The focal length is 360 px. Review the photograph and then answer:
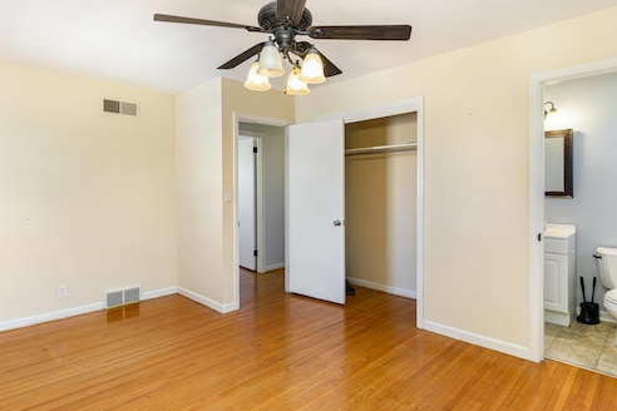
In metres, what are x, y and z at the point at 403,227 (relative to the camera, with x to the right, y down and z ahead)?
(1.14, 0.26, 4.28)

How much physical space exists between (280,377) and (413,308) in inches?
73.7

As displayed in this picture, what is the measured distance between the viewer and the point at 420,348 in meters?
2.91

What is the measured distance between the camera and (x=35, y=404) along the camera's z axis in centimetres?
223

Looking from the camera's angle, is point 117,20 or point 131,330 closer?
point 117,20

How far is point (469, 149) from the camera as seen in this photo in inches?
117

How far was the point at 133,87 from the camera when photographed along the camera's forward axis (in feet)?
13.2

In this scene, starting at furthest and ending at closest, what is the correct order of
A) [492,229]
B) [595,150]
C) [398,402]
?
[595,150]
[492,229]
[398,402]

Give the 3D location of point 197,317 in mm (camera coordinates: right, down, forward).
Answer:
(-1120, 1130, 3648)

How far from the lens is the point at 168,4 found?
7.19ft

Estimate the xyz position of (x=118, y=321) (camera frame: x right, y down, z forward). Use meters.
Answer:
(-1.88, 1.15, 3.58)

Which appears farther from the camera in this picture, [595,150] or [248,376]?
[595,150]

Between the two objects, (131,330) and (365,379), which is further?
(131,330)

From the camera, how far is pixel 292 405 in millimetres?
2181

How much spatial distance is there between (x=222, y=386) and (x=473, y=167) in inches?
99.3

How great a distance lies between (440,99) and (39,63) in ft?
12.0

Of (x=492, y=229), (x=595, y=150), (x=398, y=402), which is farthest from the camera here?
(x=595, y=150)

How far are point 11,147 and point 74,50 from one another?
1.18m

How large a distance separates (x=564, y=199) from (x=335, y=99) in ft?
8.53

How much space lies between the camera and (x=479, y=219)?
2923 mm

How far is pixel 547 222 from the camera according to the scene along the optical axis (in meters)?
3.75

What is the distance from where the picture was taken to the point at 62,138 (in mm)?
3601

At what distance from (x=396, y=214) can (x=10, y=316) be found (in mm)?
4081
